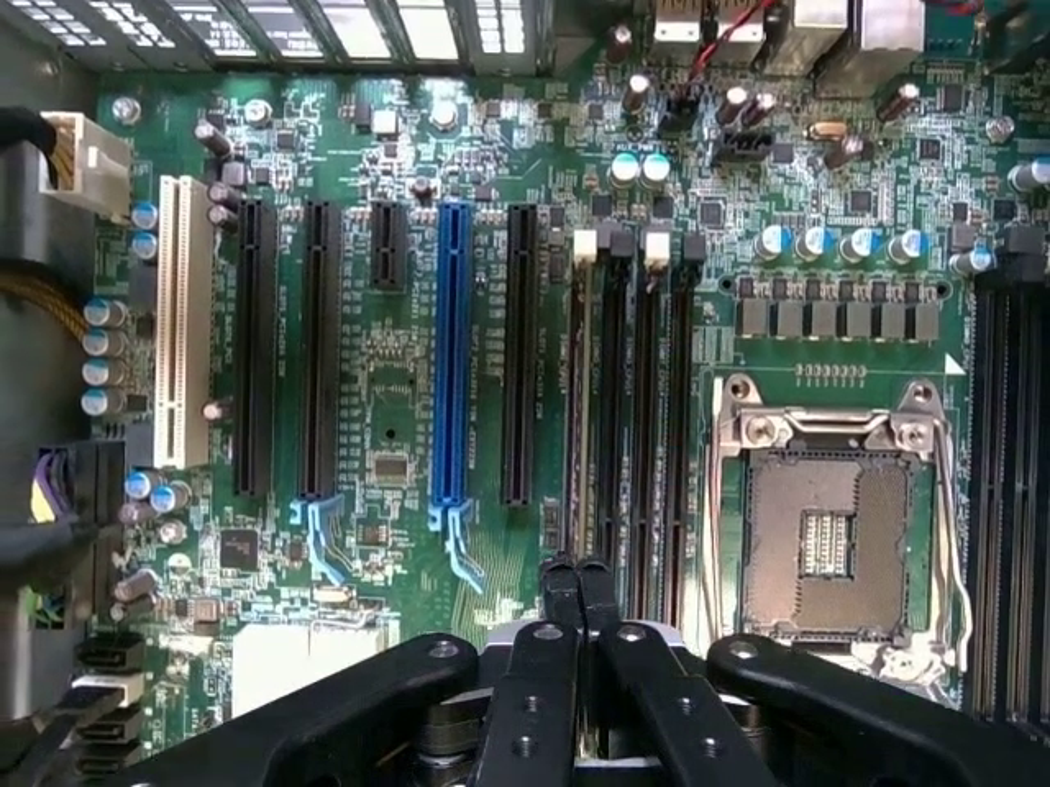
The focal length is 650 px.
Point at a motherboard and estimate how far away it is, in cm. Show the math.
Position in the image: (456, 332)
Edges: (96, 415), (969, 365)
Size in pixels = √((969 − 96)² + (415 − 365)²) = 874 px
Real size ≈ 26.9 cm
Distance = focal length × real size / size in pixels = 650 × 26.9 / 874 = 20.0 cm
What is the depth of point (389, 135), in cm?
20.0
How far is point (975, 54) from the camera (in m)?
0.20
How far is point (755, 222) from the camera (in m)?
0.20
